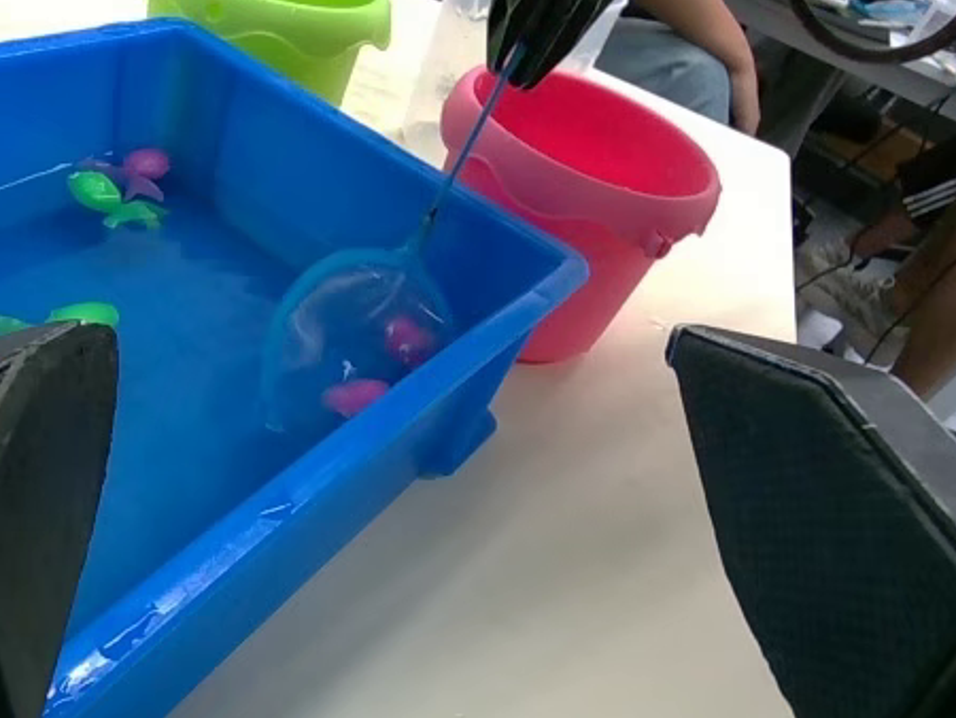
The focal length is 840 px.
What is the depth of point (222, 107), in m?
0.314
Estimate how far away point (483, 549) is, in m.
0.257
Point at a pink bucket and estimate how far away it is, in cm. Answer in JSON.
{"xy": [640, 173], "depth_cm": 35.9}
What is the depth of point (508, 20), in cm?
26.0
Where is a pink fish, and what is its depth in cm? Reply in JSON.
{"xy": [145, 166], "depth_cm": 33.2}
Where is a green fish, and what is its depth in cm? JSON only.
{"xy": [92, 187], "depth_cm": 31.8}
